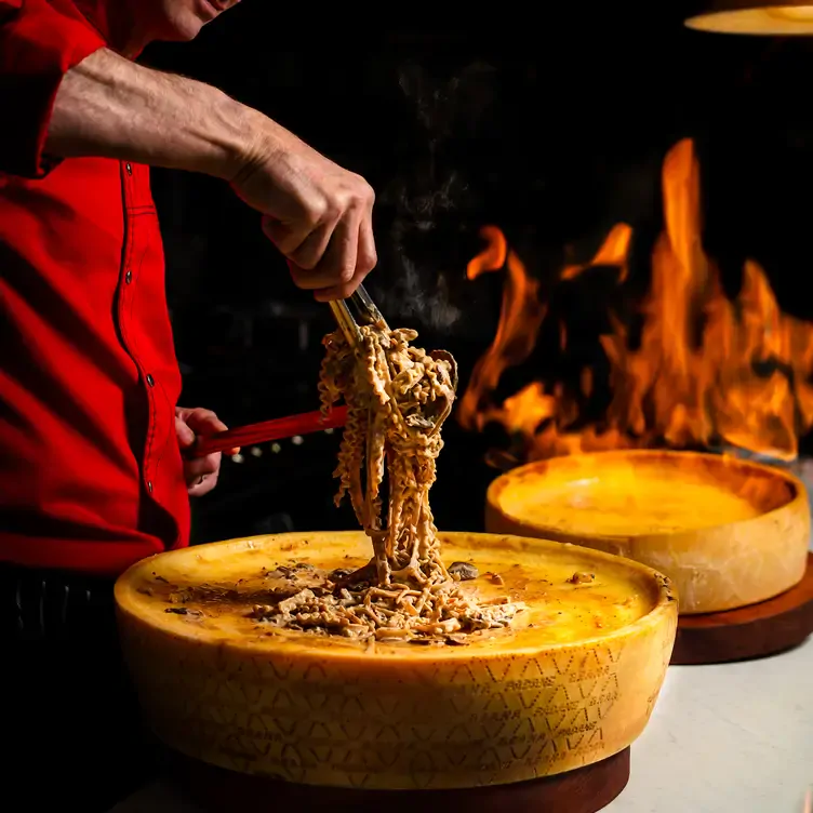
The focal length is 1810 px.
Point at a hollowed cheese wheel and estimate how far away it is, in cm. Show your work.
Location: (401, 688)
Edge pixels: (133, 666), (665, 666)
Size in pixels = 665 − 133 = 532 px
Real size ≈ 41.0 cm
Depth = focal length × real size / size in pixels = 1810 × 41.0 / 532 = 139.5 cm
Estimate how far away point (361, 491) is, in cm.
163.0
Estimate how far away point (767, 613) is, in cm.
186.1
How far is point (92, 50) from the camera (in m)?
1.340
